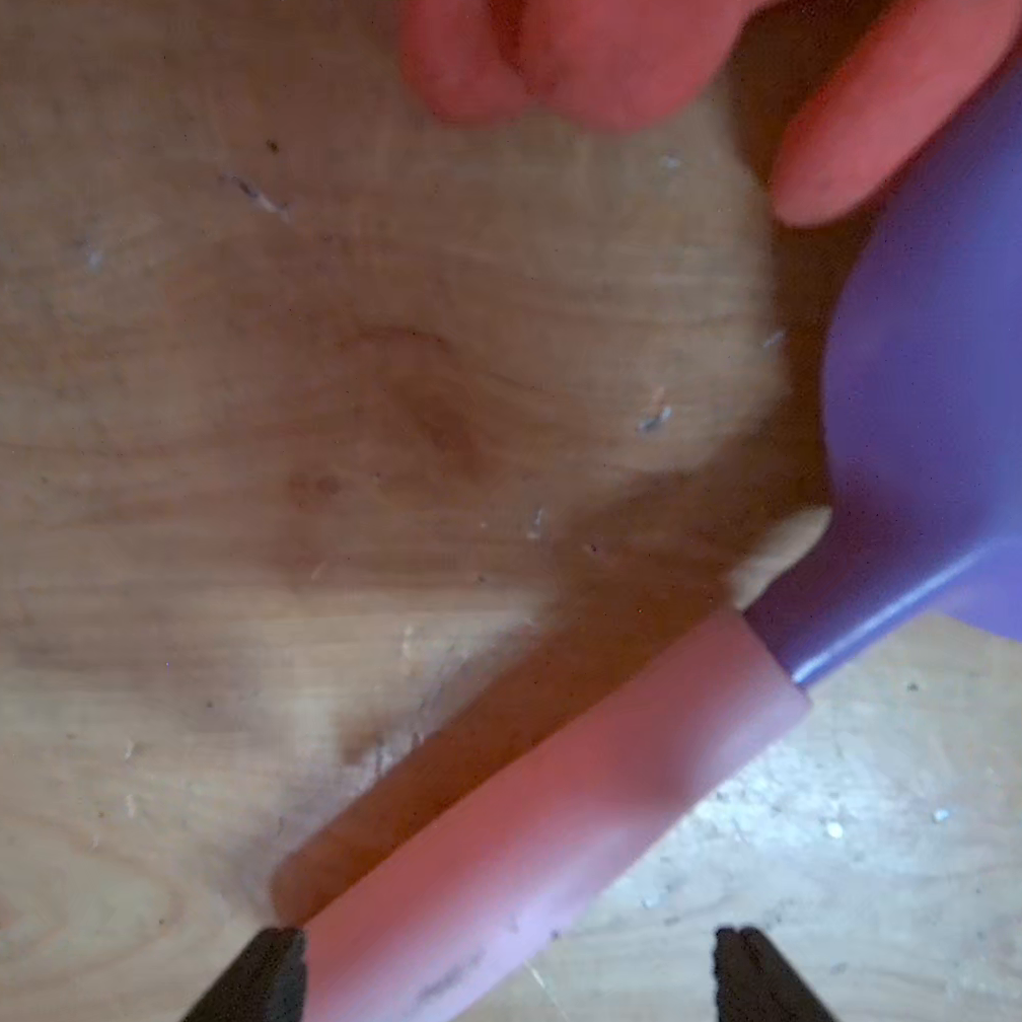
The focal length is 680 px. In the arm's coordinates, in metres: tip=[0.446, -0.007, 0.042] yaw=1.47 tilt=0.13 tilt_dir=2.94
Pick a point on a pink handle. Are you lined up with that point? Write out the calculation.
Pink handle: pixel (480, 890)
Where the gripper would land: (500, 933)
Offset right in the picture ≈ -0.003 m
Offset up in the picture ≈ 0.007 m
Picture right, in the arm's axes = (cos(yaw), sin(yaw)) = (cos(1.47), sin(1.47)) = (0.101, 0.995)
Picture up, in the arm's axes = (-sin(yaw), cos(yaw)) = (-0.995, 0.101)
Move = offset right * picture right + offset up * picture up = -0.003 * (0.101, 0.995) + 0.007 * (-0.995, 0.101) = (-0.007, -0.002) m
Target = tip + move = (0.446, -0.007) + (-0.007, -0.002) = (0.439, -0.009) m
Distance to move = sqrt((-0.007)^2 + (-0.002)^2) = 0.007 m
Lined up (within 0.02 m)? 0.007 < 0.02, so yes
